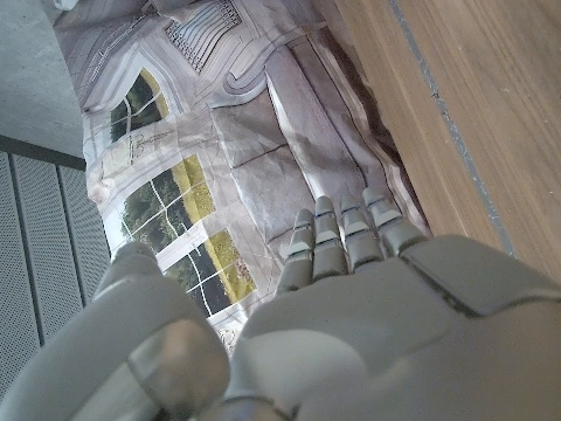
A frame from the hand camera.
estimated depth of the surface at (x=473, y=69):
9 inches
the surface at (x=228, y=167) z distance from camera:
25 inches
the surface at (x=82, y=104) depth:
34 inches
